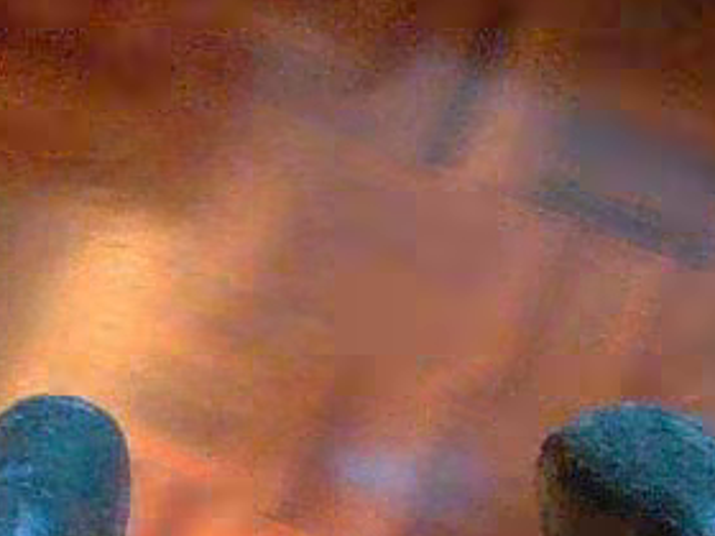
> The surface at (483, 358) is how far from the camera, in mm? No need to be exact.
About 691 millimetres.
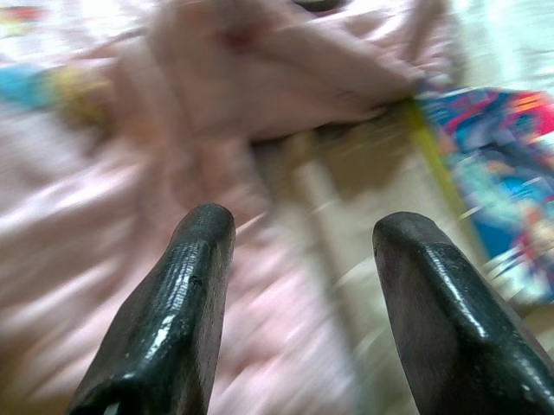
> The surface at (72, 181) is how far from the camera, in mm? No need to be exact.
About 202 millimetres.
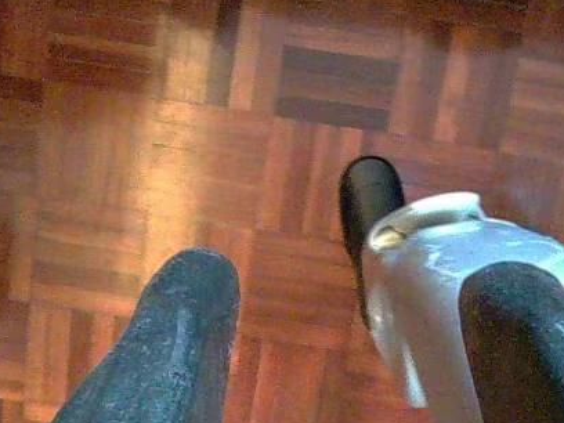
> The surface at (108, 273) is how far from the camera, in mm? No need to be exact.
About 662 millimetres.
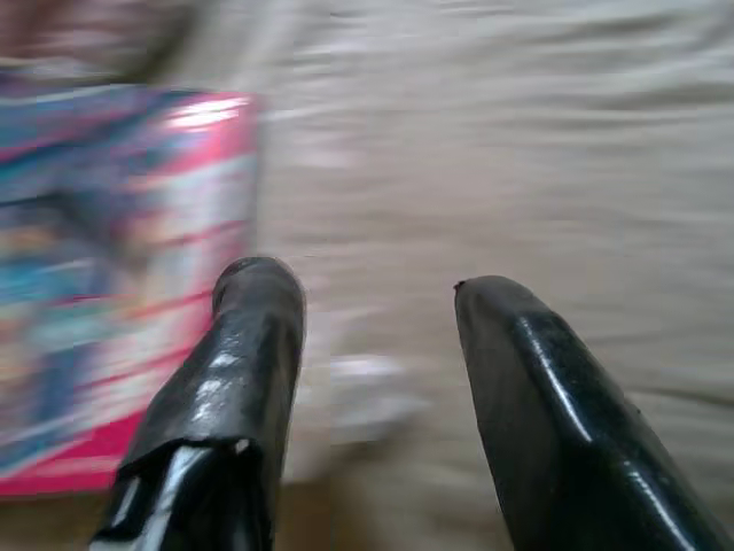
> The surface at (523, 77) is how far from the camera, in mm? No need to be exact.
About 254 millimetres.
